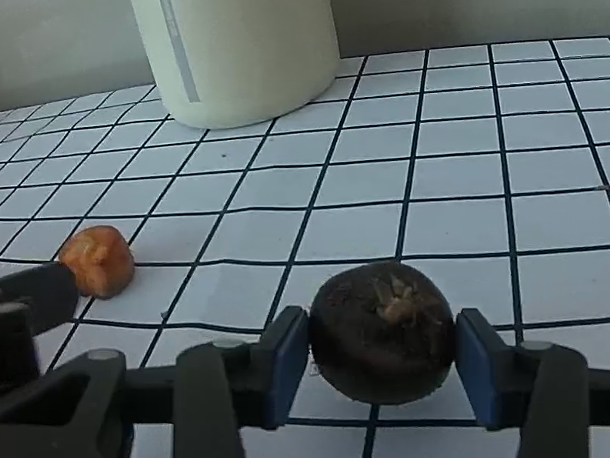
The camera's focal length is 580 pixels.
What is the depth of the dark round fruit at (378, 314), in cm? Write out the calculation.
Real size ≈ 3.5 cm
Edges: (370, 264), (393, 404)
Apparent size = sqrt((393 - 370)^2 + (404 - 264)^2) = 142 px
Depth = focal length * real size / apparent size = 580 * 3.5 / 142 = 14.3 cm
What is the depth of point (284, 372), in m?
0.104
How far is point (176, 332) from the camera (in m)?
0.214
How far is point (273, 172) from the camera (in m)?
0.310
